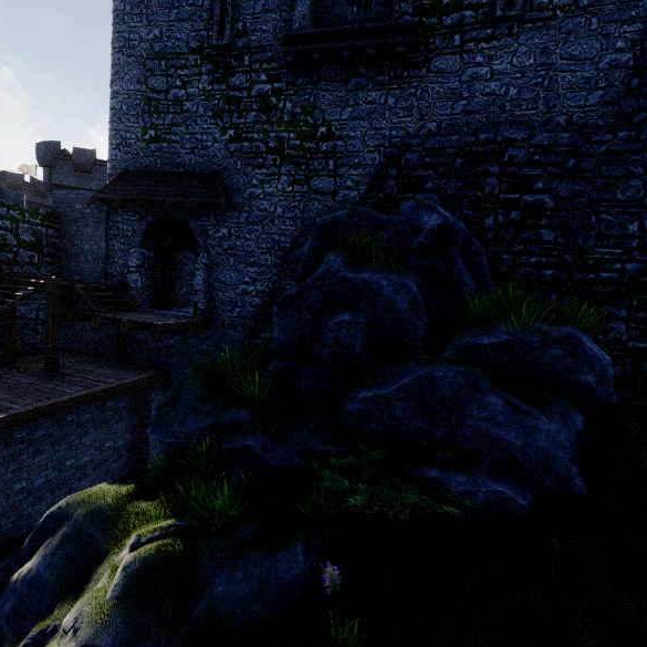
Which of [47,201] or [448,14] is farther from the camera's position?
[47,201]

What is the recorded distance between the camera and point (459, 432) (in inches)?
256

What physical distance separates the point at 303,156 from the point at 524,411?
10.5 meters

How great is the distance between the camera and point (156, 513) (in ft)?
20.9

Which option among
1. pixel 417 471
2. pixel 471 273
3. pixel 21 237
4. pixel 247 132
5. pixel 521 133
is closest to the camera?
pixel 417 471

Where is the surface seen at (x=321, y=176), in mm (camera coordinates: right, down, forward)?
(-91, -5047, 12379)

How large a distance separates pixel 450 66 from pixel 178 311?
13195 mm

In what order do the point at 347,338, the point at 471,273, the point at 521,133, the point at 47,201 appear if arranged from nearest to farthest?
the point at 347,338 → the point at 471,273 → the point at 521,133 → the point at 47,201

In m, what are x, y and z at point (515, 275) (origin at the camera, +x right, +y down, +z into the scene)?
(5.35, -1.31, 10.08)

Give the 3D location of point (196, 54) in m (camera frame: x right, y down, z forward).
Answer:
(-4.72, -9.92, 13.30)

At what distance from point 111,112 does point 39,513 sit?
591 inches

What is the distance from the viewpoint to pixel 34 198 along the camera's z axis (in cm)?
4255

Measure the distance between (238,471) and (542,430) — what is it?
228 inches

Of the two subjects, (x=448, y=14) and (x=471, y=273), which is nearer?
(x=471, y=273)

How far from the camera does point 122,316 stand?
11.7 meters

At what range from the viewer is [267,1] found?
12504mm

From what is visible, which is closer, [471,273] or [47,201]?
[471,273]

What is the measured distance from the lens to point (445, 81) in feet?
36.8

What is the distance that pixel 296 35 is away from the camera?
11725mm

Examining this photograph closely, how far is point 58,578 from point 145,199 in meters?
11.9

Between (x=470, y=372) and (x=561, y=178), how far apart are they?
7.24 meters

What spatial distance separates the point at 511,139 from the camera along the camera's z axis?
1053 centimetres

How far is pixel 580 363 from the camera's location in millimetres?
7159
